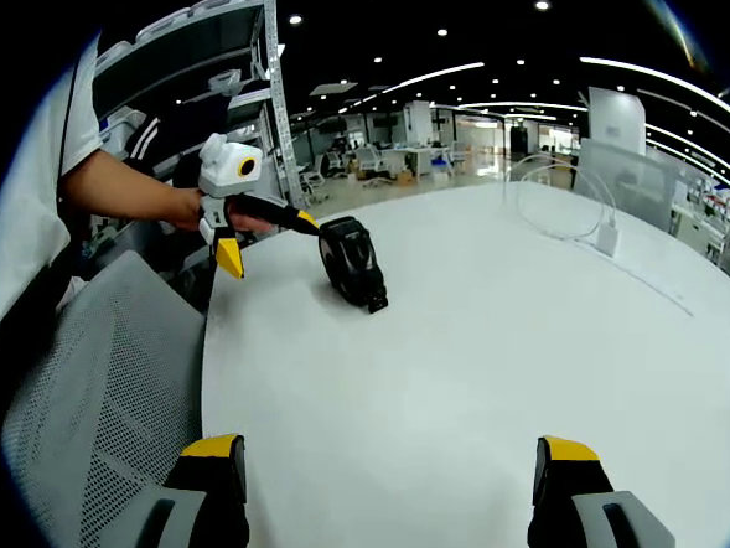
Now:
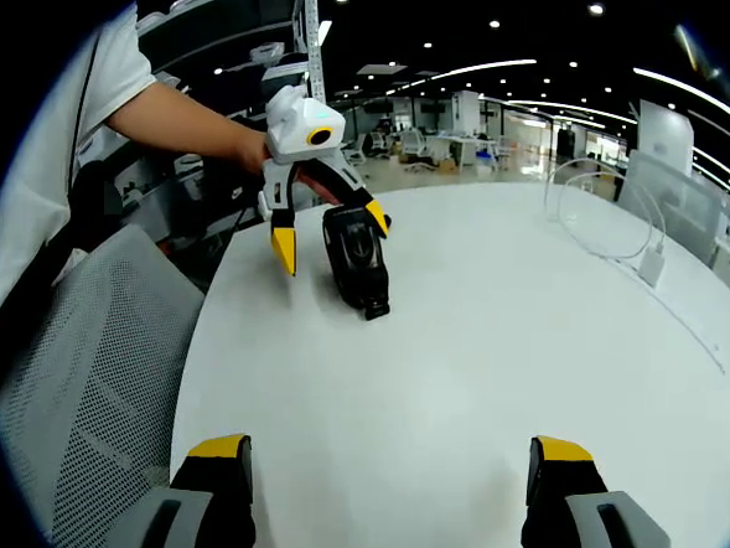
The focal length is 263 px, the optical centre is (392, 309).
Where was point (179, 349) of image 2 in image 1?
[190, 369]
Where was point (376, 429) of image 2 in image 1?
[401, 393]
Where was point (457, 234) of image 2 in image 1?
[431, 237]
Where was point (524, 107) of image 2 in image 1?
[475, 110]
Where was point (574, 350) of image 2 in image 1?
[547, 311]
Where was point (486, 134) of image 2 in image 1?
[439, 141]
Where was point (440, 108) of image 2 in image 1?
[392, 121]
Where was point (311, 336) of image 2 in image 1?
[323, 334]
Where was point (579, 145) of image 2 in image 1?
[532, 140]
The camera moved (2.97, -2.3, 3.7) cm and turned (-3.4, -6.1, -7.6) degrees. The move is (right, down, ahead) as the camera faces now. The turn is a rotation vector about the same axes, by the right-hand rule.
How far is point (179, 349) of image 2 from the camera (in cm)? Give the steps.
In image 1: (190, 369)
Lens distortion: too large to triangulate
Estimated depth ≈ 23.2 cm
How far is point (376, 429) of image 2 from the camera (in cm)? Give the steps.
In image 1: (401, 393)
Lens distortion: too large to triangulate
Estimated depth ≈ 15.4 cm
